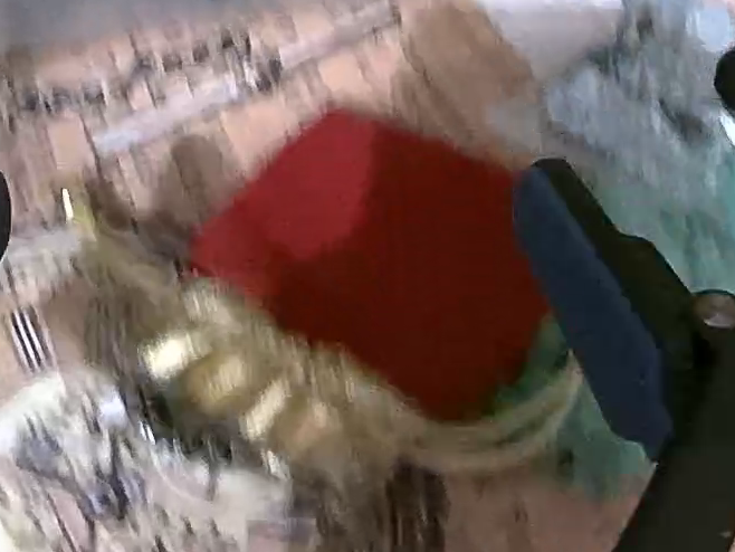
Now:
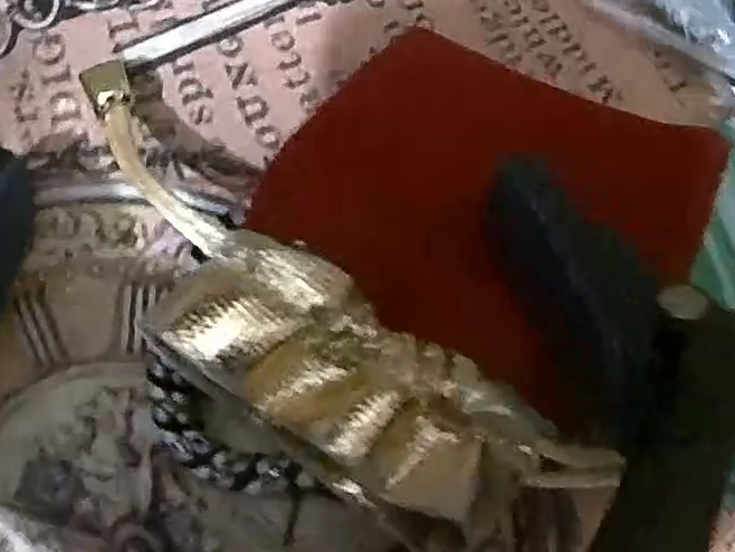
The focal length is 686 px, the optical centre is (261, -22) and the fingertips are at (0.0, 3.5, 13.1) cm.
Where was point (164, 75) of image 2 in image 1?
[124, 156]
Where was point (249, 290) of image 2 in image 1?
[178, 310]
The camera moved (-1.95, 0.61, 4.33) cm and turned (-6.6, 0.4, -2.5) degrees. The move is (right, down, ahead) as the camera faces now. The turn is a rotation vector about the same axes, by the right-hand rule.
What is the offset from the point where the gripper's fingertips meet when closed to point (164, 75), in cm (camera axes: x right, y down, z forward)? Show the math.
In image 1: (124, 156)
Lens distortion: too large to triangulate
Depth ~ 13.6 cm
Right of the camera = (x - centre x) * depth / focal length = (164 - 261) * 13.6 / 686 = -1.9 cm
Down from the camera = (y - centre y) * depth / focal length = (75 - (-22)) * 13.6 / 686 = 1.9 cm
Offset = (right, down, depth) - fingertips = (-1.9, 1.9, 13.6) - (0.0, 3.5, 13.1) = (-1.9, -1.6, 0.5) cm
Between the fingers? maybe
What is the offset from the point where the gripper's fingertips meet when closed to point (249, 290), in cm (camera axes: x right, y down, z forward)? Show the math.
In image 1: (178, 310)
Lens distortion: too large to triangulate
Depth ~ 8.7 cm
Right of the camera ~ -0.2 cm
Down from the camera ~ 4.3 cm
Offset = (right, down, depth) - fingertips = (-0.2, 4.3, 8.7) - (0.0, 3.5, 13.1) = (-0.2, 0.8, -4.4) cm
Between the fingers? maybe
